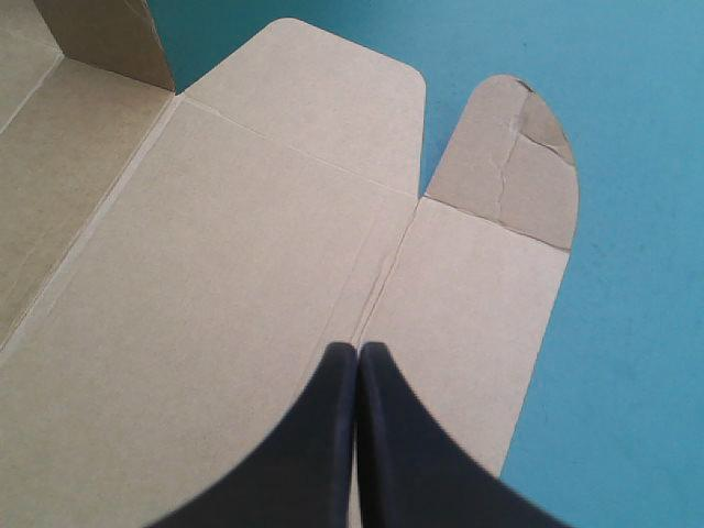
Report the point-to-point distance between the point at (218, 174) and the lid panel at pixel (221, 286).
7.8 centimeters.

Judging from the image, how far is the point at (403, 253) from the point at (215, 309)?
12.0 centimeters.

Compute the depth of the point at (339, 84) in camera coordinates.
39.0 centimeters.

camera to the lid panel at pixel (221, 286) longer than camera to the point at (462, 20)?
No.

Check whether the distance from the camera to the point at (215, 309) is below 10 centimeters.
No.

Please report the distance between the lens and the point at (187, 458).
29.5 centimeters.

